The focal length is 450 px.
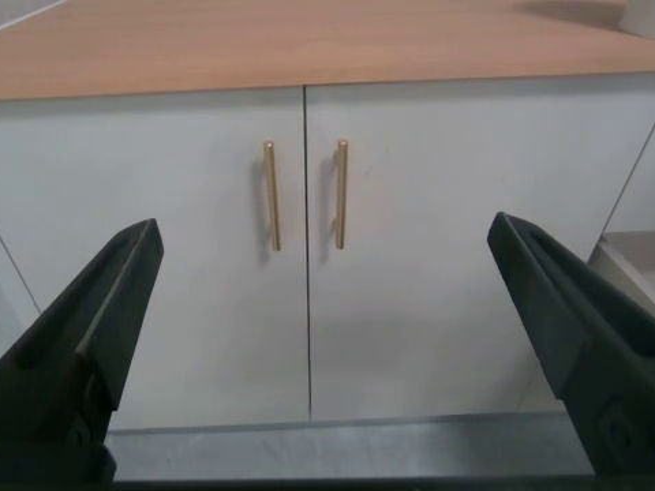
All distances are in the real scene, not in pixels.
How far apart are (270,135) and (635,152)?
43.5cm

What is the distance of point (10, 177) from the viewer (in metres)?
0.486

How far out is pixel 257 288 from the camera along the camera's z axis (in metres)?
0.636

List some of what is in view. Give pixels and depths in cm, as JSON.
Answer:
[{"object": "cabinet doors", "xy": [298, 273], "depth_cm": 62.5}]

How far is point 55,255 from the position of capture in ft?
1.840

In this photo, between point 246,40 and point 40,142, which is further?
point 246,40

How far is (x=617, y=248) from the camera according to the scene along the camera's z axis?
67.2 centimetres

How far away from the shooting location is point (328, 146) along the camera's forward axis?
50.6 cm

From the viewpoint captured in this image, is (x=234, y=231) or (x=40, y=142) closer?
(x=40, y=142)

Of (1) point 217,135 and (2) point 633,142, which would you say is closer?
(1) point 217,135

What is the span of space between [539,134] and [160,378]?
67.4cm

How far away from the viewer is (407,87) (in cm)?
47.3

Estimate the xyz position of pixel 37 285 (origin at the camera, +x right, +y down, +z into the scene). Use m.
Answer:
(-0.405, 0.056, 0.588)

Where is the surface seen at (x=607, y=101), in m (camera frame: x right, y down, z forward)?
(0.306, -0.158, 0.508)

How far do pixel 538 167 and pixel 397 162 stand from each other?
17.4cm

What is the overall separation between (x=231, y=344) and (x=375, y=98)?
0.441m

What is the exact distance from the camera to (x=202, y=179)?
1.688ft

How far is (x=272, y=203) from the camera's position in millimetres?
514
